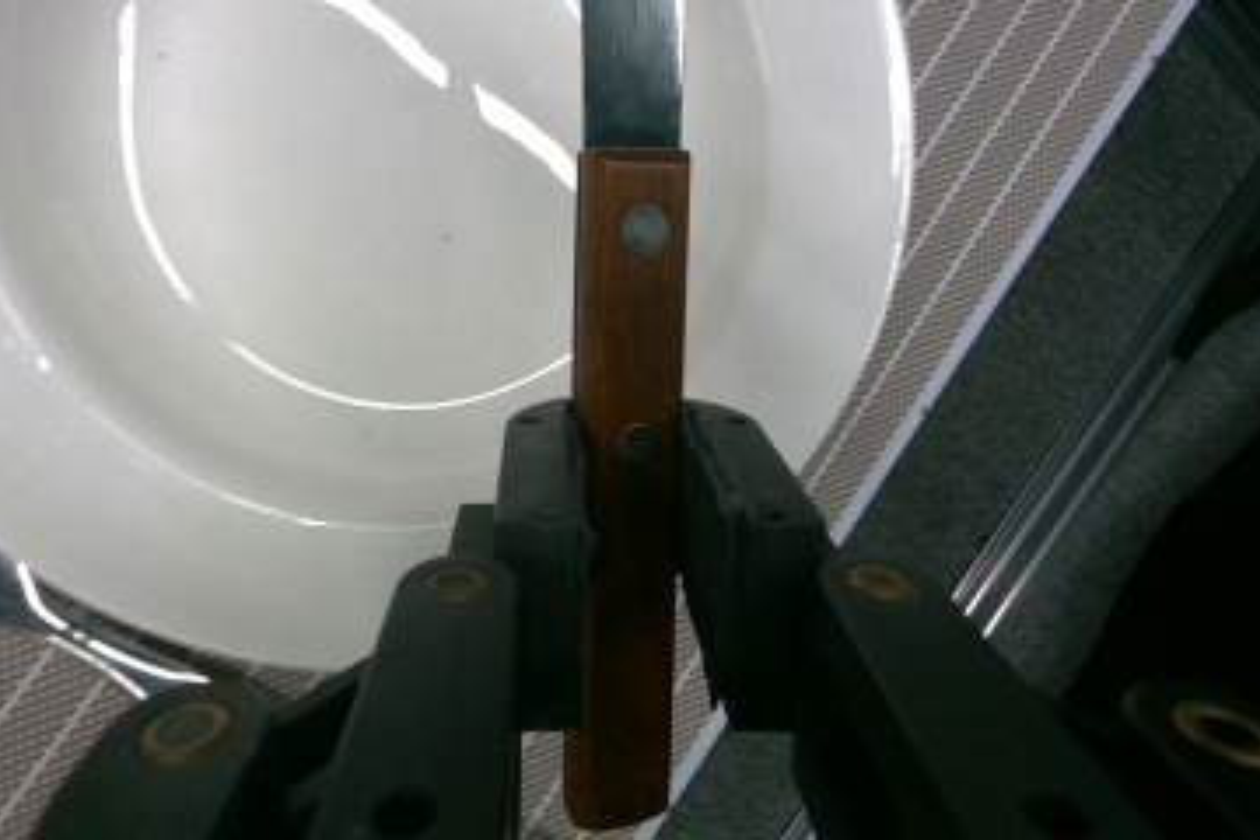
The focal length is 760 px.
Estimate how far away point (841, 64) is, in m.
0.16
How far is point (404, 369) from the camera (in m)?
0.17
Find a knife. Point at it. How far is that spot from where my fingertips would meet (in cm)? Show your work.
Where the fingertips would meet: pixel (622, 463), depth ≈ 11.2 cm
Knife: pixel (628, 351), depth ≈ 8.4 cm
Forward = object depth - fingertip depth = 8.4 - 11.2 = -2.8 cm
Right of the fingertips ≈ -0.2 cm
Down from the fingertips ≈ -1.4 cm
Straight-line distance = √(forward² + right² + down²) = √((-2.8)² + (-0.2)² + (-1.4)²) = 3.1 cm
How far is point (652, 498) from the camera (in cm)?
8.9
